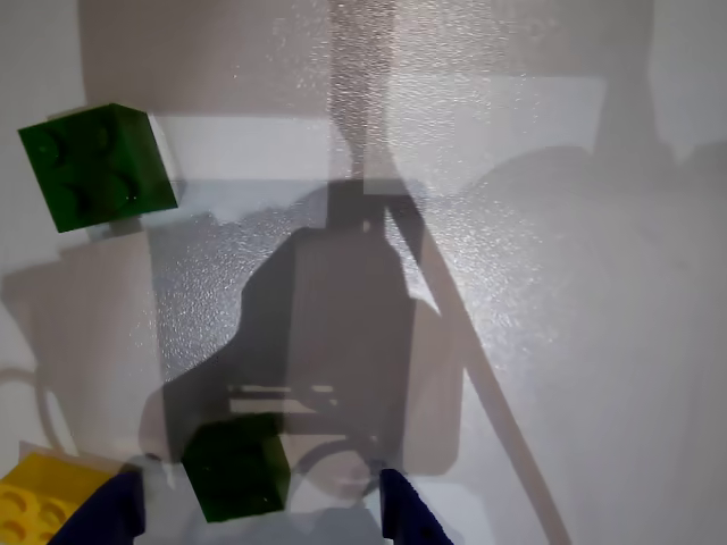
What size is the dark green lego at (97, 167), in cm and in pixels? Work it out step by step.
Real span ≈ 1.8 cm
Edges: (80, 112), (113, 219)
Apparent span = √((113 − 80)² + (219 − 112)²) = 112 px
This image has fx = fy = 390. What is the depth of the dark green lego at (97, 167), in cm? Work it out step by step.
Distance = focal length × real span / apparent span = 390 × 1.8 / 112 = 6.3 cm
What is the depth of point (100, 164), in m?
0.07
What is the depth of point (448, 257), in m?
0.08
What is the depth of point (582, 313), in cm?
7.8
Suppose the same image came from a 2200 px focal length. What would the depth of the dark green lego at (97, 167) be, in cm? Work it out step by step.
Distance = focal length × real span / apparent span = 2200 × 1.8 / 112 = 35.4 cm
